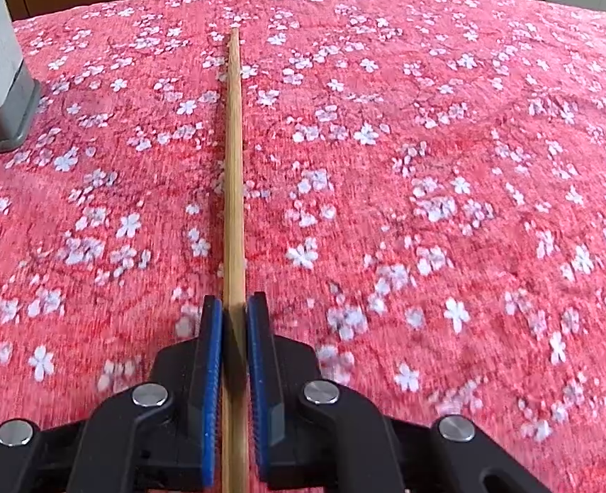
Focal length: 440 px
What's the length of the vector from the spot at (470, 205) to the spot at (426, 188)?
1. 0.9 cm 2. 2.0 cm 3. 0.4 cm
2.
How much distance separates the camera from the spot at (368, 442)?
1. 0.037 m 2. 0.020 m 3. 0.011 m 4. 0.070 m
4.
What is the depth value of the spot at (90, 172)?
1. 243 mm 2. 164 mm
2.
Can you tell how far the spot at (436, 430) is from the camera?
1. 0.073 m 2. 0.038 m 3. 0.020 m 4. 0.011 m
1.
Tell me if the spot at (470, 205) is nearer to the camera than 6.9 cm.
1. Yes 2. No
2.
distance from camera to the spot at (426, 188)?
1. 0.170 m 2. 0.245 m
1.
